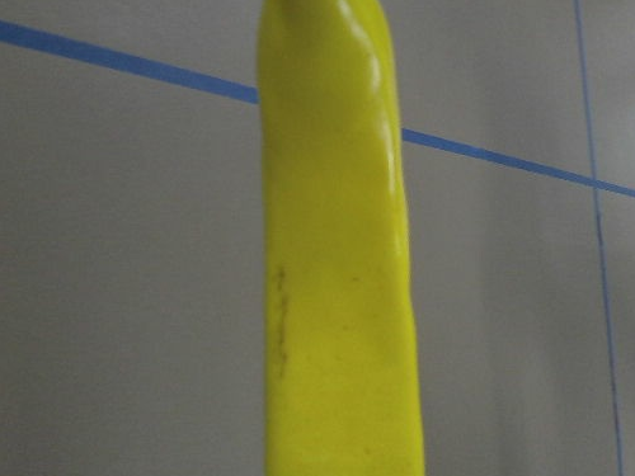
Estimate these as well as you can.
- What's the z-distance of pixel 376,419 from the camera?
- 122 mm, roughly.
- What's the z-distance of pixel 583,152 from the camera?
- 709 mm, roughly.
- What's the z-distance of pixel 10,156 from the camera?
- 260 mm, roughly.
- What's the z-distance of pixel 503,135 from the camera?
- 577 mm, roughly.
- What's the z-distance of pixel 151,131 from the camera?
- 310 mm, roughly.
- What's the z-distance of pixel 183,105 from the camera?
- 326 mm, roughly.
